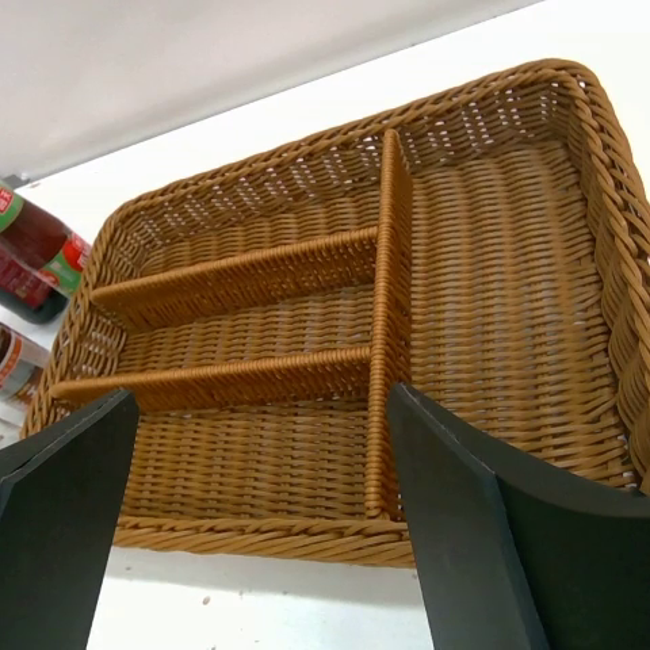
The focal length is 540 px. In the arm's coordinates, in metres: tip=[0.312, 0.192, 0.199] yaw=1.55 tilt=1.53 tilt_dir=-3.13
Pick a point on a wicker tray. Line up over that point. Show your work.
Wicker tray: at (256, 294)
Spot straight below the gripper: (433, 543)
Offset right in the image ≈ -0.093 m
Offset up in the image ≈ 0.187 m
Image right, in the arm's axes = (cos(yaw), sin(yaw)) = (cos(1.55), sin(1.55)) = (0.021, 1.000)
Image up, in the arm's axes = (-sin(yaw), cos(yaw)) = (-1.000, 0.021)
Move = offset right × image right + offset up × image up = -0.093 × (0.021, 1.000) + 0.187 × (-1.000, 0.021) = (-0.189, -0.089) m
New position = tip + move = (0.312, 0.192) + (-0.189, -0.089) = (0.123, 0.103) m
Distance to move = √((-0.189)² + (-0.089)²) = 0.209 m
Lined up to begin with (within 0.02 m)? 0.209 ≥ 0.02, so no
